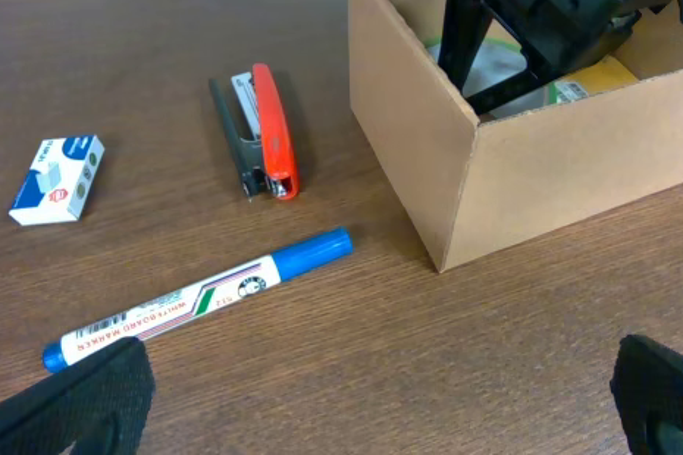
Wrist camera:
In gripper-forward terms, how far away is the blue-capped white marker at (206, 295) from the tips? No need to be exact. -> 4 inches
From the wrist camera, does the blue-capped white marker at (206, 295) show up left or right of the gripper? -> left
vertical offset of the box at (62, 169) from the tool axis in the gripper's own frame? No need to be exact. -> down: 1 inch
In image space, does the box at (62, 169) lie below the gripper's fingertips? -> no
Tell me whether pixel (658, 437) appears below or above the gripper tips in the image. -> below
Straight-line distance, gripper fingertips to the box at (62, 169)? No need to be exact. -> 10 inches
